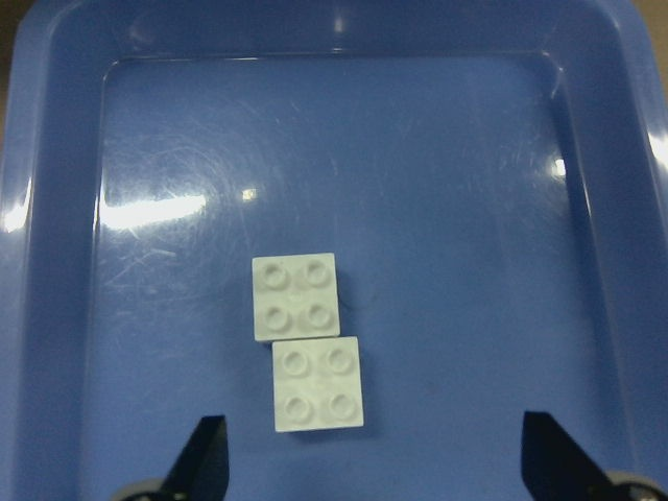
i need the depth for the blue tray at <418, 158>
Depth: 0.219 m.

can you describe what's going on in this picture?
two white toy bricks with four studs each are sitting next to each other in a shiny blue tray. the dark tips of a gripper show at the bottom edge, and a few bright light reflections are visible on the tray.

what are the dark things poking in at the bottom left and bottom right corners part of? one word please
gripper

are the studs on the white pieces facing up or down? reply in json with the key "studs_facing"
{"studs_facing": "up"}

